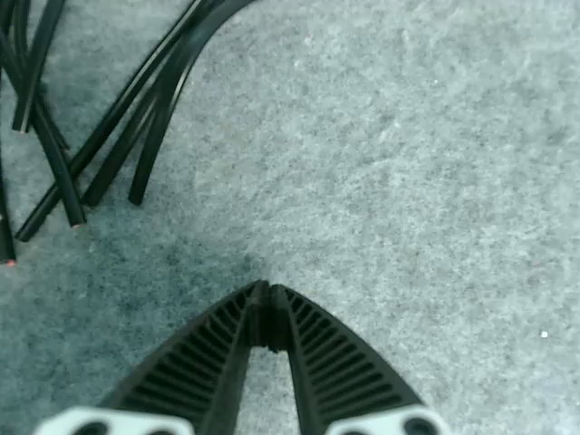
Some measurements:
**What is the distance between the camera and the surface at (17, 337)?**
About 135 millimeters from the camera.

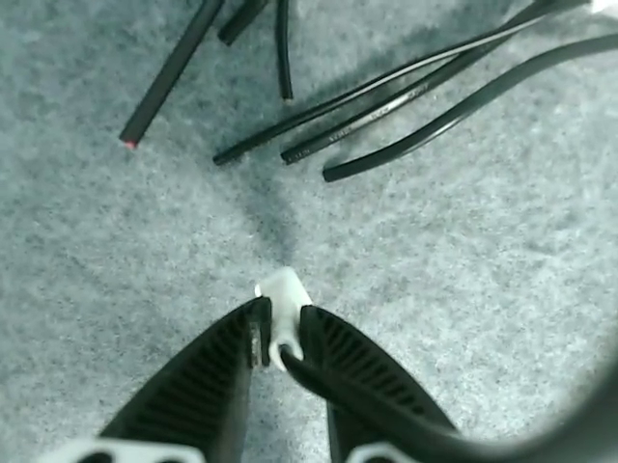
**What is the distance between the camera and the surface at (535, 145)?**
About 168 millimeters from the camera.

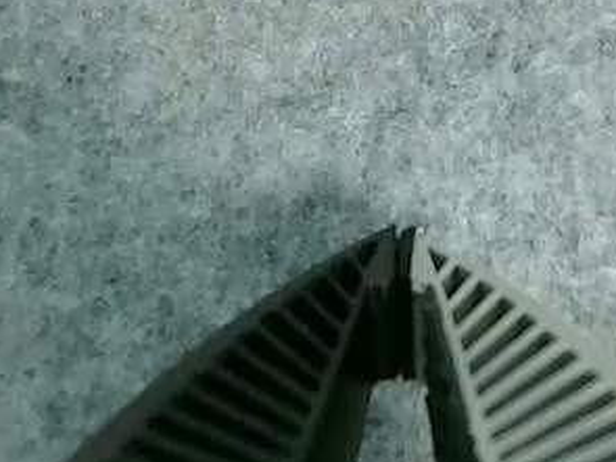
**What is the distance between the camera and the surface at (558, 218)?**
About 132 millimeters from the camera.

